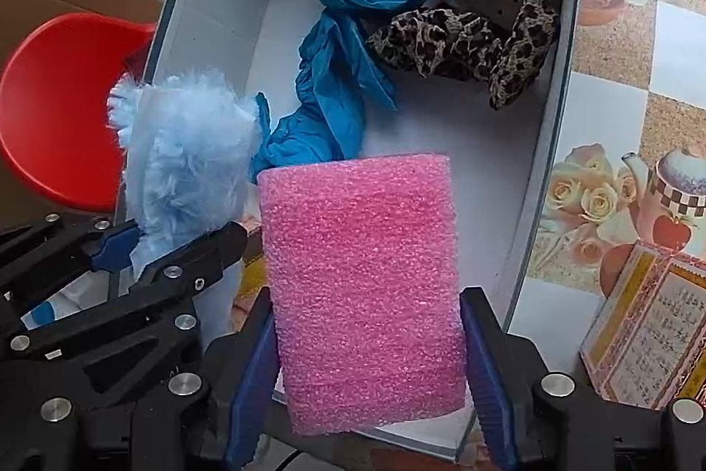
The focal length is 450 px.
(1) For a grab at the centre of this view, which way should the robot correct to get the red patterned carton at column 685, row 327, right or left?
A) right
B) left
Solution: A
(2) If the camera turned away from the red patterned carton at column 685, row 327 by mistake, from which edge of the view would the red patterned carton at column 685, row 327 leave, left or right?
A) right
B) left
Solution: A
